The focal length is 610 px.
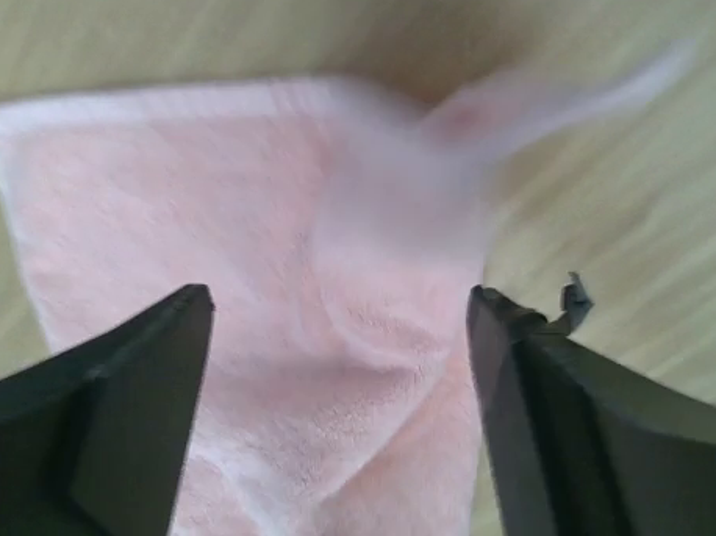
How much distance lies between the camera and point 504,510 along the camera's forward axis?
0.120 metres

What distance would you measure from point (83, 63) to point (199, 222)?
84 millimetres

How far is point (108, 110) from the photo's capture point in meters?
0.261

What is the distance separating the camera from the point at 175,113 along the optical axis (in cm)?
25.4

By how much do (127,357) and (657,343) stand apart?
0.220 metres

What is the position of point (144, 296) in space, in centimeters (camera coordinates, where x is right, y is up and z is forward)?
(-10.6, -1.4, 30.2)

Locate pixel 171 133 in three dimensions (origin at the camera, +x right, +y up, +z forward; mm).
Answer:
(-81, 58, 260)

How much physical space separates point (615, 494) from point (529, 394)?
32 millimetres

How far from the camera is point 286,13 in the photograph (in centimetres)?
22.5

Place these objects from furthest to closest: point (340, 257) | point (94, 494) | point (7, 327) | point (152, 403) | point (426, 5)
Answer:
point (7, 327) > point (340, 257) > point (426, 5) > point (152, 403) > point (94, 494)

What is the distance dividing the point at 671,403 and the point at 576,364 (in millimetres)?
17

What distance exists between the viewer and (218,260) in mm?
284

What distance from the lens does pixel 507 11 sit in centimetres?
20.7

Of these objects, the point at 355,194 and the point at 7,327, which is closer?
the point at 355,194

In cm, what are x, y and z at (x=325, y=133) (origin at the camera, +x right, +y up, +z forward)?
(-1.3, 5.4, 24.3)

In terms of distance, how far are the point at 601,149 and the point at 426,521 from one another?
0.210 metres

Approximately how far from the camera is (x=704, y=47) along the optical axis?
0.648ft

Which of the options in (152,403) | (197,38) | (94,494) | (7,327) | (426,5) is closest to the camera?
(94,494)

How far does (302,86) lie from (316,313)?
10.3cm

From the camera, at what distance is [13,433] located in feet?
0.208

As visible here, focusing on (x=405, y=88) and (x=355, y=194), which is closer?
(x=405, y=88)

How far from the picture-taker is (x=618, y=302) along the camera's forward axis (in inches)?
9.67

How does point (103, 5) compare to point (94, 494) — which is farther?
point (103, 5)
